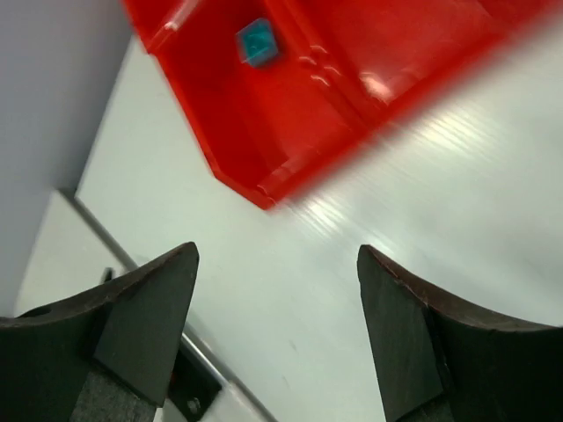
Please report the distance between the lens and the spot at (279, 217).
35.2 centimetres.
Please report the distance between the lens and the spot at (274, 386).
36.7 centimetres.
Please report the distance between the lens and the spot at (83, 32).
43.1 centimetres.
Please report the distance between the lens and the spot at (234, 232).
38.0 centimetres.
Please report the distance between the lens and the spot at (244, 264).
37.6 centimetres.
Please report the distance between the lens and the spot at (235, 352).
38.9 centimetres.
